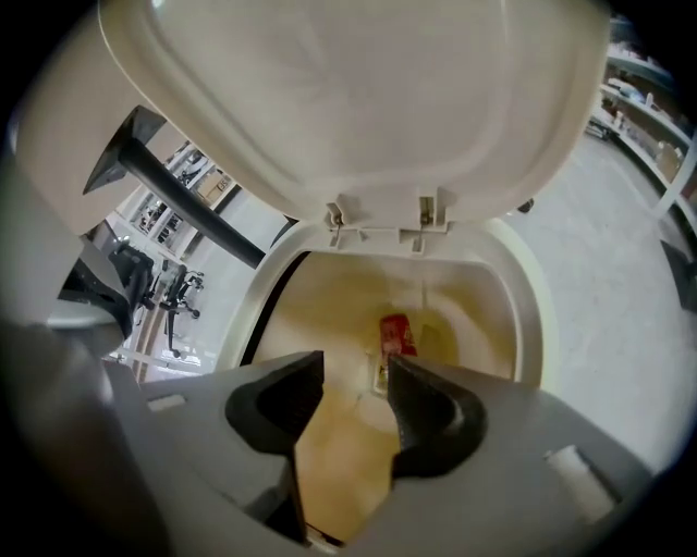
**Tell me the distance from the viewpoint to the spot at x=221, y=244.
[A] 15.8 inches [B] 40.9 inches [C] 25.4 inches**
A

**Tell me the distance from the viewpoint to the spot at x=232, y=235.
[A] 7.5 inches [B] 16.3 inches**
B

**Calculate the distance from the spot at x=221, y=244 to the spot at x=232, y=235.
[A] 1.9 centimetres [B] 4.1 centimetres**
B

